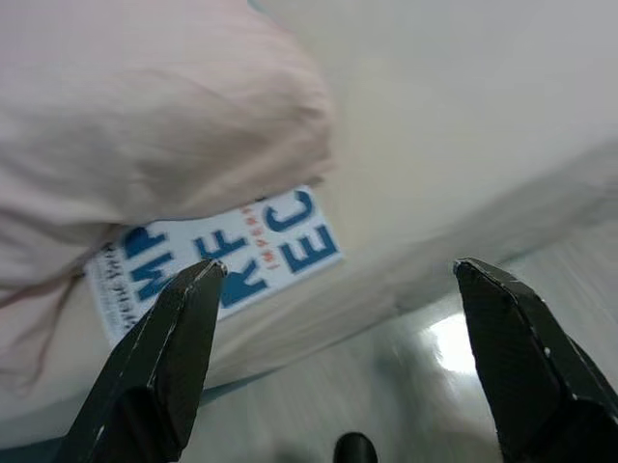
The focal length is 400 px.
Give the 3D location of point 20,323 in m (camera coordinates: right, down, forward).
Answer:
(-0.258, 0.082, 0.347)

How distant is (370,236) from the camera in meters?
0.352

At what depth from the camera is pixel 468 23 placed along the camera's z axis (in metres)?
0.407

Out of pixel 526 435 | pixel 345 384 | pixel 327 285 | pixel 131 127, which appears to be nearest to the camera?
pixel 526 435

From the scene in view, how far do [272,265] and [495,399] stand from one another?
270 mm

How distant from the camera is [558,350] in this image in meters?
0.071

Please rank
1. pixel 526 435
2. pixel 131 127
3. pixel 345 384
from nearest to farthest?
pixel 526 435 < pixel 131 127 < pixel 345 384

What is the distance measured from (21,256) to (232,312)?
168mm

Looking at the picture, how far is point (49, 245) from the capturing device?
30.8cm

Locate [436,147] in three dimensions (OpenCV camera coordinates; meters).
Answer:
(0.115, -0.077, 0.363)

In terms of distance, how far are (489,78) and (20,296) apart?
1.544 feet

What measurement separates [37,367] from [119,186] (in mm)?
207

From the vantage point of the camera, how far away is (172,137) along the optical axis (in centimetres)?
27.9

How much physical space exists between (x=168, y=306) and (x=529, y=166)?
1.238 feet

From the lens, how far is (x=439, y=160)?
0.360 metres

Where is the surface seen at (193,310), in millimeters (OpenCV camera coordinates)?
(-26, 17, 86)

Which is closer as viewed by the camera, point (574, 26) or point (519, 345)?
point (519, 345)

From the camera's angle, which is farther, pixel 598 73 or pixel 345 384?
pixel 345 384

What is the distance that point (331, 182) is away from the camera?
35.6 centimetres

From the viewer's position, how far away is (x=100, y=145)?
0.271 meters

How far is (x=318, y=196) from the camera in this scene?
1.159ft

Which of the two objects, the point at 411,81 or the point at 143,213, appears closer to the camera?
the point at 143,213

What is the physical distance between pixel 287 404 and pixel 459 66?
2.116 feet
